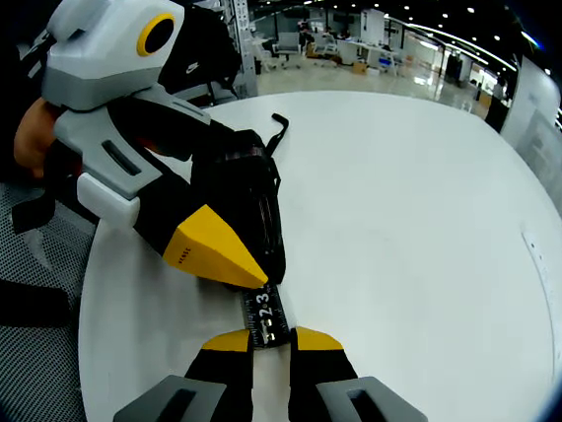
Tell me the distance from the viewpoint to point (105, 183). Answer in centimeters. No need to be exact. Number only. 7
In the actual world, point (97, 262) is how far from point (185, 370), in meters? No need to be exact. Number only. 0.16
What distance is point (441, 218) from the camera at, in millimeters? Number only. 174
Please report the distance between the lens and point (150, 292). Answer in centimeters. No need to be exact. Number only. 14
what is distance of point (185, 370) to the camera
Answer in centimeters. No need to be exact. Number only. 10
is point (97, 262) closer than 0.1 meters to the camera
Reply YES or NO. NO
